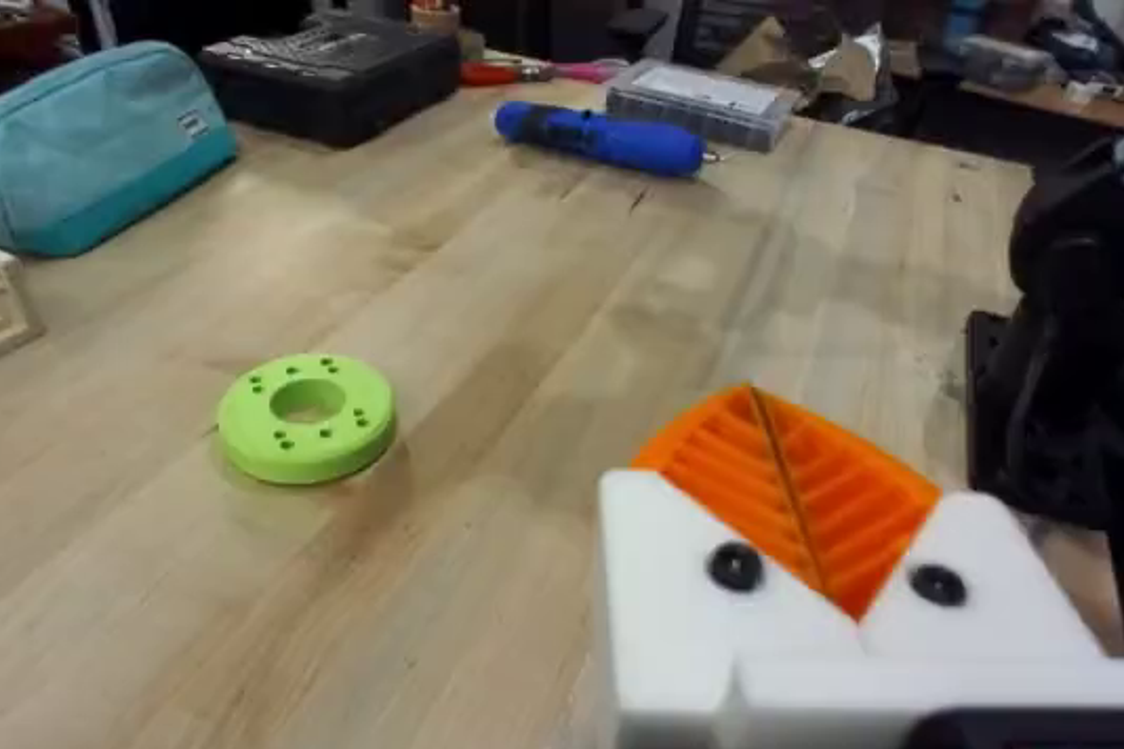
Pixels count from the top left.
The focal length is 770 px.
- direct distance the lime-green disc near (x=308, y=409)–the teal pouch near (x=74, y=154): 279 millimetres.
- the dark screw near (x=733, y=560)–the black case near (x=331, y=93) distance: 674 millimetres.
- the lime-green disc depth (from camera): 418 millimetres.
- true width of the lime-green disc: 86 millimetres.
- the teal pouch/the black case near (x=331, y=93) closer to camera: The teal pouch.
